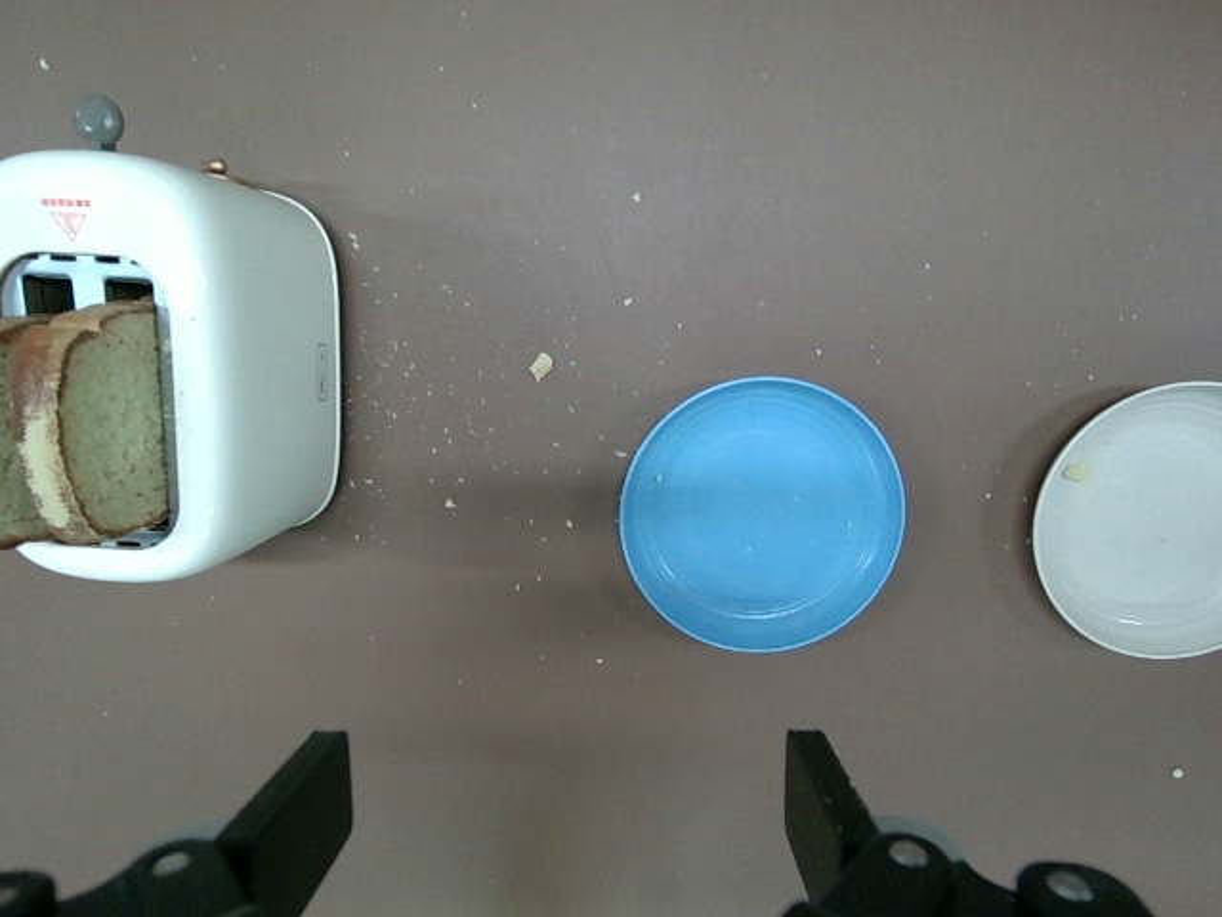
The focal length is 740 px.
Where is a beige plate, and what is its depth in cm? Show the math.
Location: (1135, 518)
Edge pixels: (1126, 398), (1126, 654)
Size in pixels = 654 - 398 = 256 px
Real size ~ 18.5 cm
Distance from the camera = focal length * real size / size in pixels = 740 * 18.5 / 256 = 53.5 cm
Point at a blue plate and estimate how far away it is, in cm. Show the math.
Location: (764, 511)
Edge pixels: (619, 514), (905, 514)
Size in pixels = 905 - 619 = 286 px
Real size ~ 19.9 cm
Distance from the camera = focal length * real size / size in pixels = 740 * 19.9 / 286 = 51.5 cm
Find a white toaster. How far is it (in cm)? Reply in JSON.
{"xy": [247, 381], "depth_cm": 39.5}
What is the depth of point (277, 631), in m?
0.567
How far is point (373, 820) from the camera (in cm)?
59.6
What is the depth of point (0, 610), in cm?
57.1
